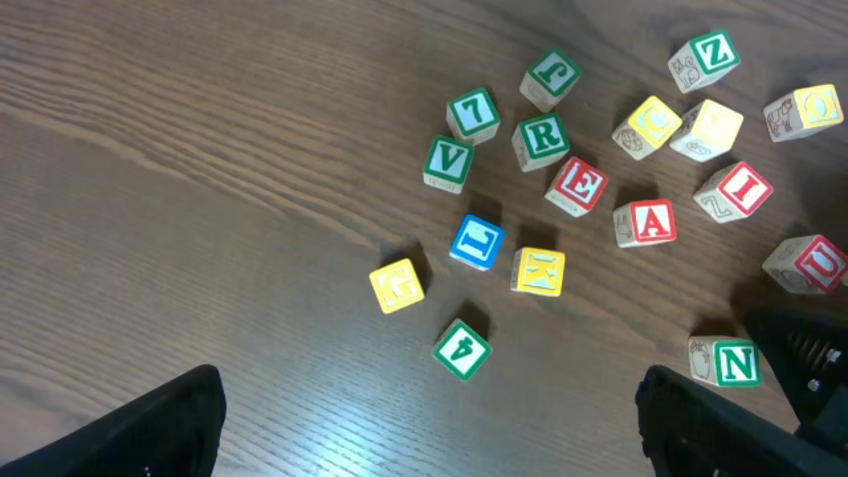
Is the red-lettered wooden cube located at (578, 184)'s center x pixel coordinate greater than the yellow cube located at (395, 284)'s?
Yes.
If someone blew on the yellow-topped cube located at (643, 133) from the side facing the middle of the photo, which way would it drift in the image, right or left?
Right.
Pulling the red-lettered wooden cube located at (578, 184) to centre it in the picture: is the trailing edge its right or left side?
Right.
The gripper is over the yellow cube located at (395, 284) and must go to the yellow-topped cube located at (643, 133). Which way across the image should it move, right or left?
Right.
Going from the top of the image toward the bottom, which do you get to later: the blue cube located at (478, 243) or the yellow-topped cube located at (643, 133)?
The blue cube.
